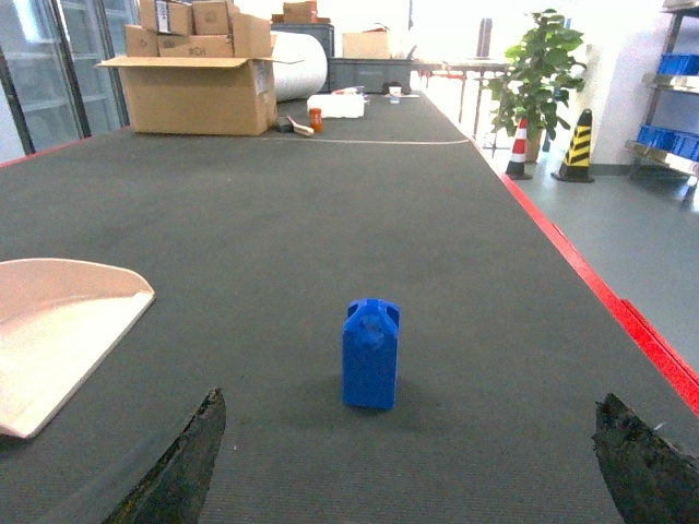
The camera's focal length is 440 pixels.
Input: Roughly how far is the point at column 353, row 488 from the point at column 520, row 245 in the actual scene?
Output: Roughly 522 millimetres in a straight line.
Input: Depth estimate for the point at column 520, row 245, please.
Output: That's 711 millimetres.
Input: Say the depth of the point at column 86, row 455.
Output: Roughly 333 millimetres.
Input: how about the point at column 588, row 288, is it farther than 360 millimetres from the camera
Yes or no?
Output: yes
